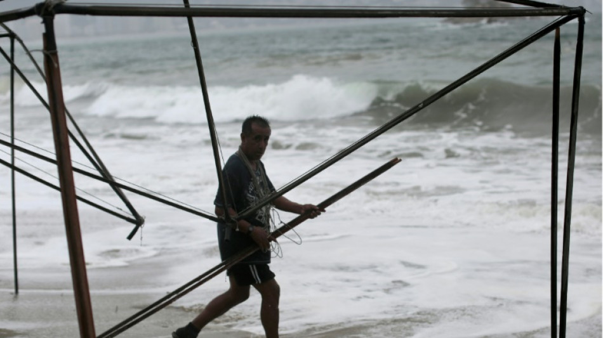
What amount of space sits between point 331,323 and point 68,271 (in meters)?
2.85

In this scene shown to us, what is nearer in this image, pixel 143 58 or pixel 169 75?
pixel 169 75

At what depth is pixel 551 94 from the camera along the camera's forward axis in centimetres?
3472

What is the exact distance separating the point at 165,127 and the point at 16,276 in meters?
24.9

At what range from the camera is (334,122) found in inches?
1340

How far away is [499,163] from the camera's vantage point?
72.6 ft

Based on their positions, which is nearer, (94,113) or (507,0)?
(507,0)

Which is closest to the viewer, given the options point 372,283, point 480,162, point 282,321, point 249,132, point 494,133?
point 249,132

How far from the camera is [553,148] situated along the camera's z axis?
6.37m

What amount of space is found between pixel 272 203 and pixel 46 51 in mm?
3355

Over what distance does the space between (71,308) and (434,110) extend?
2443cm

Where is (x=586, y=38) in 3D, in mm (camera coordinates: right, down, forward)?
(9421, -4327, 51781)

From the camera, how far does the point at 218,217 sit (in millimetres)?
6805

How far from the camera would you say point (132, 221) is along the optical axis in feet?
25.0

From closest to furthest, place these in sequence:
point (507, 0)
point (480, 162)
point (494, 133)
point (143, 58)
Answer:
point (507, 0)
point (480, 162)
point (494, 133)
point (143, 58)

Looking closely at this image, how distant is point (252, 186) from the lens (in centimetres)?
729

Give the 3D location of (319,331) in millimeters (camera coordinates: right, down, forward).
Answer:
(105, 946, 9070)

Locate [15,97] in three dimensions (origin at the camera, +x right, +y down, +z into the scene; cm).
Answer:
(-938, -235, 5134)

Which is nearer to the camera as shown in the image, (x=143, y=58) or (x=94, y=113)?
(x=94, y=113)

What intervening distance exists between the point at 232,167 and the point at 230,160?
84 millimetres

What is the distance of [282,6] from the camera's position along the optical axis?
537 cm

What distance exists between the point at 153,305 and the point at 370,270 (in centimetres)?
573

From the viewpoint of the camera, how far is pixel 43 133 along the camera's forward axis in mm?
30266
